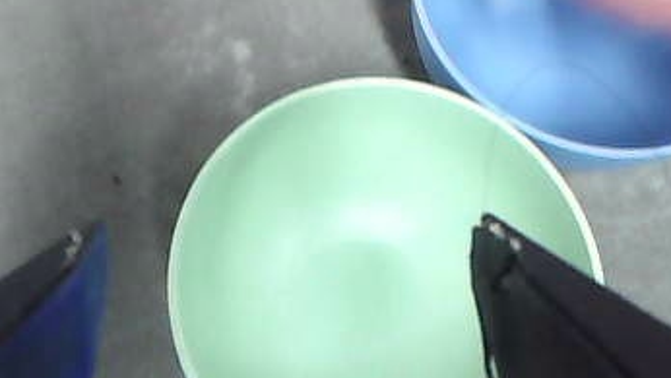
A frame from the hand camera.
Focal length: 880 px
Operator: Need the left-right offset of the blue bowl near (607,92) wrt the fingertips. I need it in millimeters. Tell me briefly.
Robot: Should be 146 millimeters to the right.
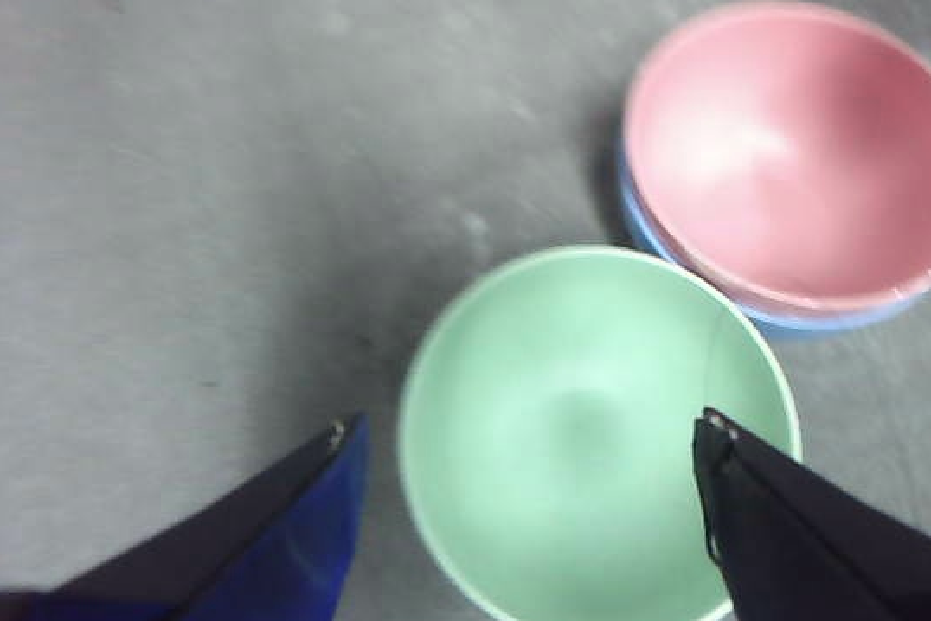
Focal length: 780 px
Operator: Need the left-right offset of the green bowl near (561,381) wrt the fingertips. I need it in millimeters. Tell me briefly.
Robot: Should be 13 millimeters to the right.
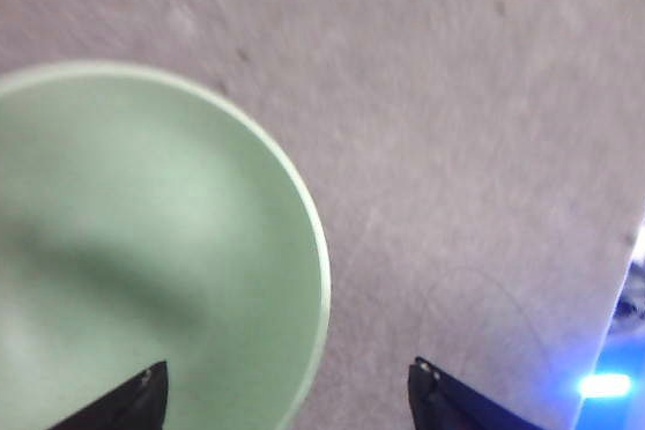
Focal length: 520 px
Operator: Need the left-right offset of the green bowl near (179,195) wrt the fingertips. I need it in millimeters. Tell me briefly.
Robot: Should be 49 millimeters to the left.
